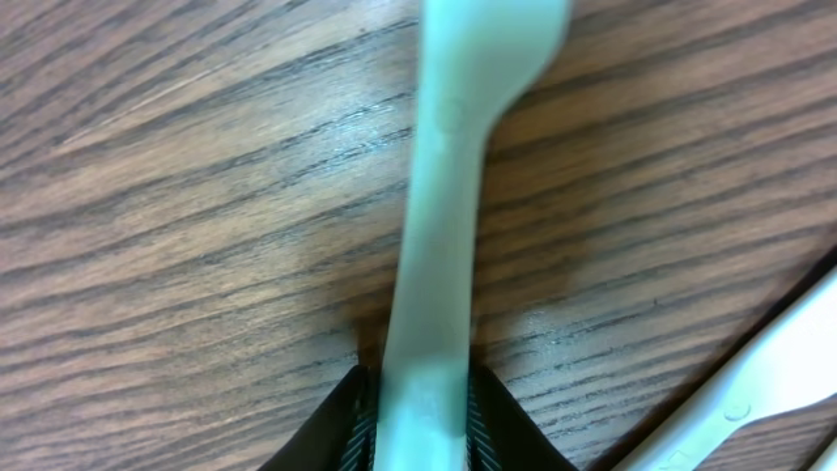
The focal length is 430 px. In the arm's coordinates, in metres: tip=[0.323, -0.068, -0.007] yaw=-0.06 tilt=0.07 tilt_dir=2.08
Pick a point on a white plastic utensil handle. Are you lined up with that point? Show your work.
White plastic utensil handle: pixel (777, 377)
Going straight down, the gripper lands at: (413, 389)
Gap right in the picture ≈ 0.076 m
Gap up in the picture ≈ 0.009 m
Picture right, in the arm's axes = (cos(yaw), sin(yaw)) = (cos(-0.06), sin(-0.06)) = (0.998, -0.060)
Picture up, in the arm's axes = (-sin(yaw), cos(yaw)) = (0.060, 0.998)
Move = gap right * picture right + gap up * picture up = 0.076 * (0.998, -0.060) + 0.009 * (0.060, 0.998) = (0.076, 0.004) m
New position = tip + move = (0.323, -0.068) + (0.076, 0.004) = (0.399, -0.064) m
Length of the move = sqrt(0.076^2 + 0.004^2) = 0.076 m
Lined up (within 0.02 m)? 0.076 >= 0.02, so no
